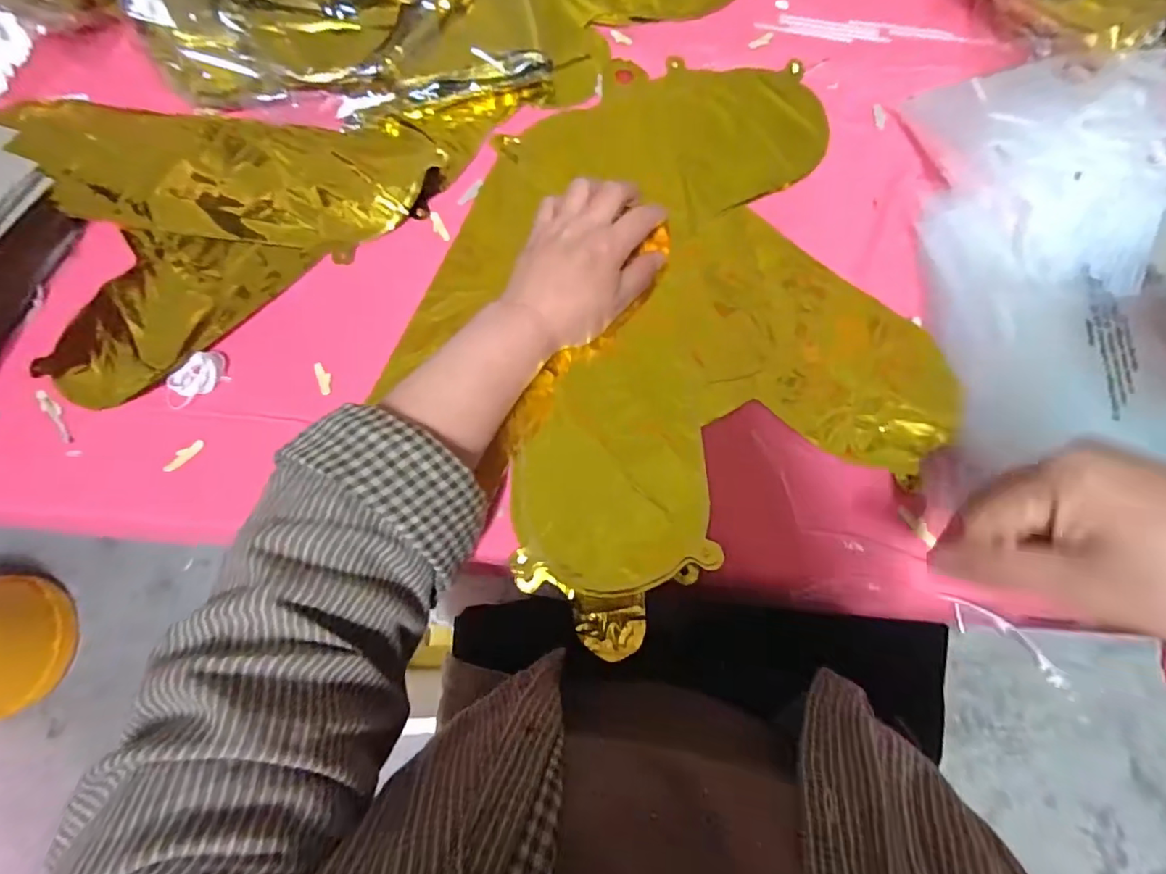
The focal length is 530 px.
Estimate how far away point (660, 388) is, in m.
0.364
